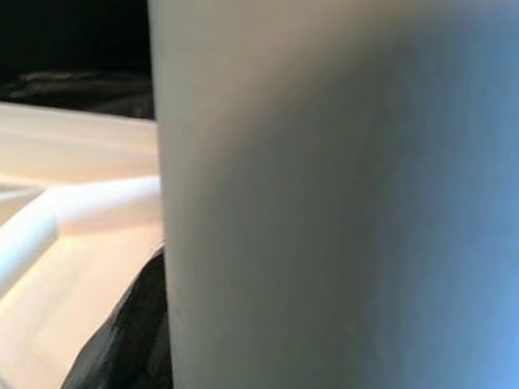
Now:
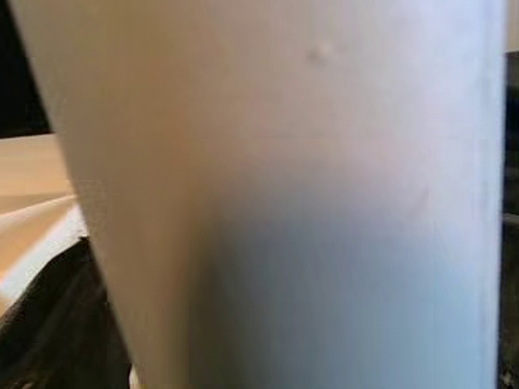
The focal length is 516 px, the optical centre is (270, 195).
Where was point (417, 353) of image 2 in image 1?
out of view
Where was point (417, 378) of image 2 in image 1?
out of view
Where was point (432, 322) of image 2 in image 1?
out of view
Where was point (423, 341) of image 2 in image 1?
out of view
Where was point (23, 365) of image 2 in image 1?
on the gripper
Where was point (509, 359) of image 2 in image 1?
on the gripper
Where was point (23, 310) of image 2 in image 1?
on the gripper
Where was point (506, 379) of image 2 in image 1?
on the gripper
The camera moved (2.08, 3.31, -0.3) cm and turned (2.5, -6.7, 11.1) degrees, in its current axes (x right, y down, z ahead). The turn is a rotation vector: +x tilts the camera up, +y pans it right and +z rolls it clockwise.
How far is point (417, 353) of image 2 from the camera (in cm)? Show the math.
Match in image 1: out of view, so can't triangulate
Estimated depth ≈ 6.0 cm
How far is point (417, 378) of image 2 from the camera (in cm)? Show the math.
Match in image 1: out of view, so can't triangulate
Estimated depth ≈ 6.1 cm
